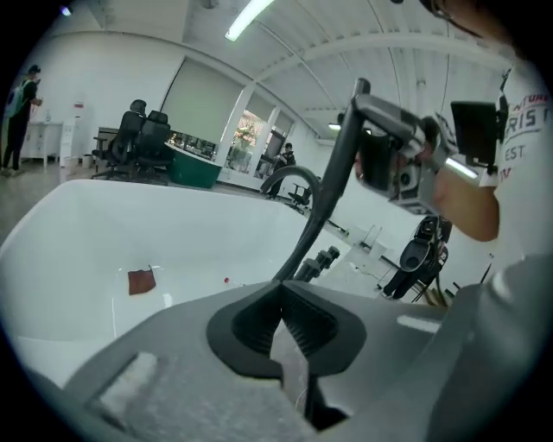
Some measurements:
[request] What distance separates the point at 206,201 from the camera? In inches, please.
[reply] I'd estimate 29.6 inches.
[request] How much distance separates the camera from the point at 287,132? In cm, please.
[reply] It's 367.6 centimeters away.
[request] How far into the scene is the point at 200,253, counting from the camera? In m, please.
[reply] Somewhere near 0.764 meters.
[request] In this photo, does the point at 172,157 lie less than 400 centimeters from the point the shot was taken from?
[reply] yes
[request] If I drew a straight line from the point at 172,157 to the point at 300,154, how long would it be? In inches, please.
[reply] 148.6 inches or so.
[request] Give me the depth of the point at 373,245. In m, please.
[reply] Close to 2.936 meters.
